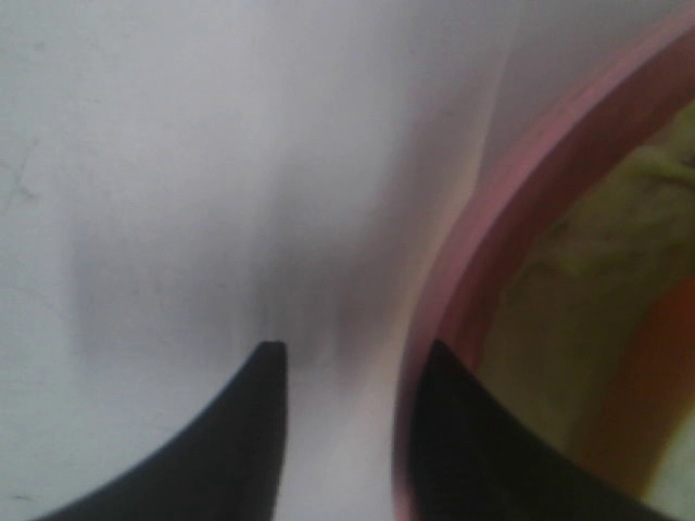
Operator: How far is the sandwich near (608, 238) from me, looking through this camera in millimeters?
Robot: around 122 mm
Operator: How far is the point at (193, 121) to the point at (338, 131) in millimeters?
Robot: around 31 mm
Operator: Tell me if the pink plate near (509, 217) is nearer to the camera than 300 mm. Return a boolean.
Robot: true
